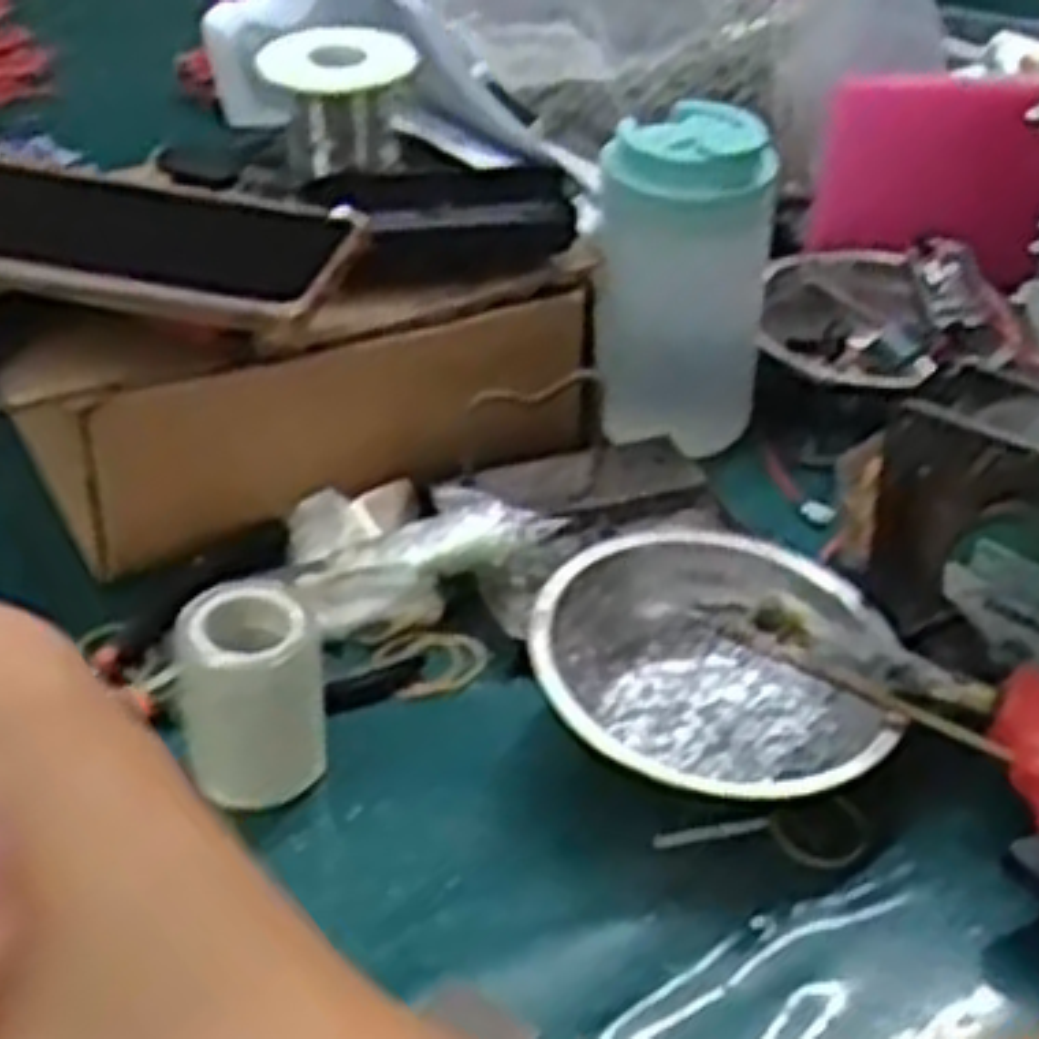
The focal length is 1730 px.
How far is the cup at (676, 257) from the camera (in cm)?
73.6
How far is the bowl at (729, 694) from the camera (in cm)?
59.9
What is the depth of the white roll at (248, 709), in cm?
57.3
